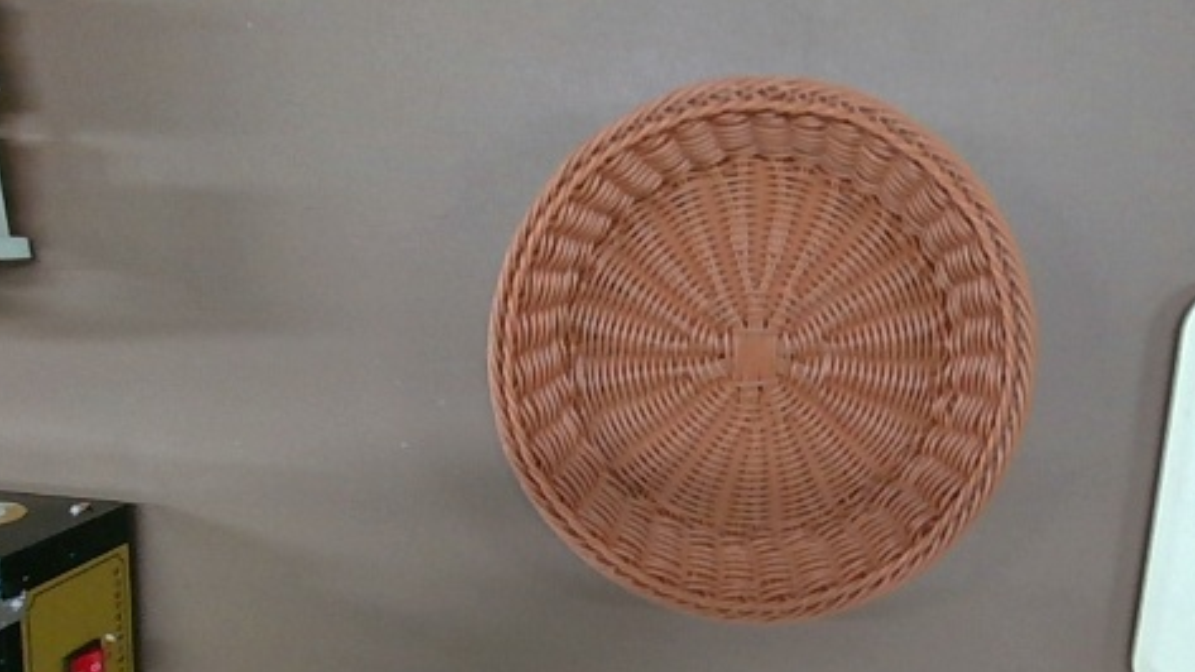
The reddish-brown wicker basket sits 56.1 centimetres from the camera.
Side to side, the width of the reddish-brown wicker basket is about 28.9 centimetres.
